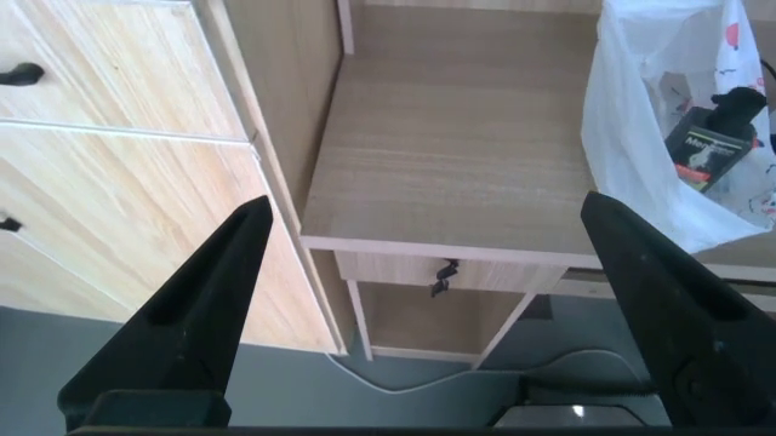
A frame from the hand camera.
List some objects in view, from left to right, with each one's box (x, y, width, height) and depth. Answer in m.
- wooden drawer cabinet: [0, 0, 252, 139]; 0.309 m
- wooden drawer cabinet: [0, 125, 337, 227]; 0.511 m
- wooden desk: [302, 6, 474, 360]; 0.482 m
- white plastic bag: [582, 0, 194, 253]; 0.554 m

